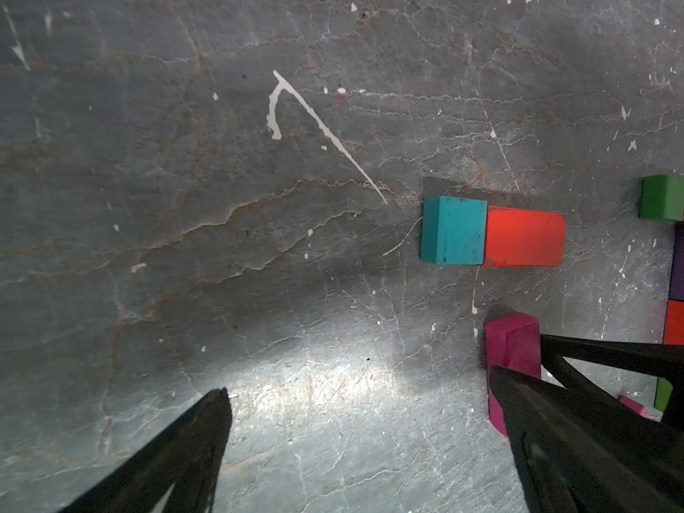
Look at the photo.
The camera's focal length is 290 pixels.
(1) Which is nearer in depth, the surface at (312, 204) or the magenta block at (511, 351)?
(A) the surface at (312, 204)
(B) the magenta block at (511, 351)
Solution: (A) the surface at (312, 204)
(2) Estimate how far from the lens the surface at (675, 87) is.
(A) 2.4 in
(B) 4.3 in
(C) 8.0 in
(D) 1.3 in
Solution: (C) 8.0 in
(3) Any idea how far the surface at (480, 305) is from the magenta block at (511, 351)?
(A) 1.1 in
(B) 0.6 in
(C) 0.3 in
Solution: (A) 1.1 in
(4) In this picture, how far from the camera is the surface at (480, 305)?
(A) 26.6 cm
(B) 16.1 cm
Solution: (B) 16.1 cm
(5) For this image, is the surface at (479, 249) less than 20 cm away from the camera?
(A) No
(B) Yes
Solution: (B) Yes
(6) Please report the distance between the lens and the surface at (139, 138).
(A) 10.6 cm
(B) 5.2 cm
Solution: (A) 10.6 cm
